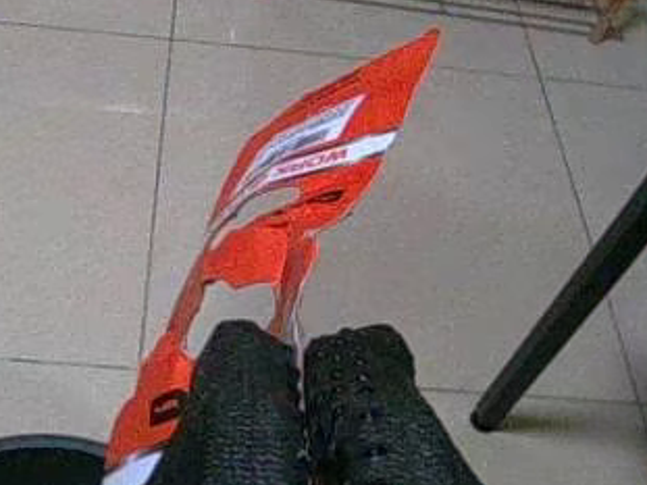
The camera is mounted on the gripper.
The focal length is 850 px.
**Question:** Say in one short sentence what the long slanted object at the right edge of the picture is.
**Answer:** It is a dark pole that looks like a furniture leg.

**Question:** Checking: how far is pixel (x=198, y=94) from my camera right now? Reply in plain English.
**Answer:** The depth is 1056 millimeters.

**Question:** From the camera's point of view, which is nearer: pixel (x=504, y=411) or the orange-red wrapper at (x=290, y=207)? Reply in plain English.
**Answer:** That's the orange-red wrapper at (x=290, y=207).

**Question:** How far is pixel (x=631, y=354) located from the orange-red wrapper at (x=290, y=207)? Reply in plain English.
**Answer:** That's roughly 848 millimeters.

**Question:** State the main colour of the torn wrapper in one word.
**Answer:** Orange

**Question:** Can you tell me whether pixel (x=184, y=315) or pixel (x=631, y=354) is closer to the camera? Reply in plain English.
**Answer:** Pixel (x=184, y=315).

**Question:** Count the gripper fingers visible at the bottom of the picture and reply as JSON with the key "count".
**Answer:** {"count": 2}

